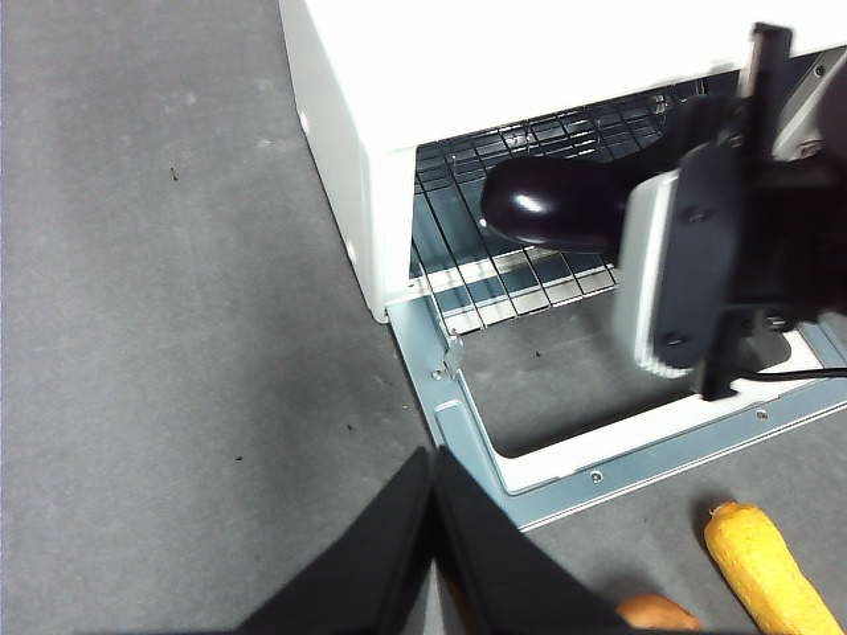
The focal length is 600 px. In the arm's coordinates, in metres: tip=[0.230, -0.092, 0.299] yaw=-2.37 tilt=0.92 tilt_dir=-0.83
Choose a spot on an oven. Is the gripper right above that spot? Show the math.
Oven: pixel (530, 54)
Spot straight below the gripper: (417, 617)
Offset right in the picture: about 0.049 m
Offset up in the picture: about 0.219 m
Picture right, in the arm's axes = (cos(yaw), sin(yaw)) = (cos(-2.37), sin(-2.37)) = (-0.717, -0.697)
Picture up, in the arm's axes = (-sin(yaw), cos(yaw)) = (0.697, -0.717)
Move = offset right * picture right + offset up * picture up = 0.049 * (-0.717, -0.697) + 0.219 * (0.697, -0.717) = (0.118, -0.191) m
New position = tip + move = (0.230, -0.092) + (0.118, -0.191) = (0.348, -0.283) m
Distance to move = sqrt(0.118^2 + (-0.191)^2) = 0.225 m
Lined up (within 0.02 m)? 0.225 >= 0.02, so no
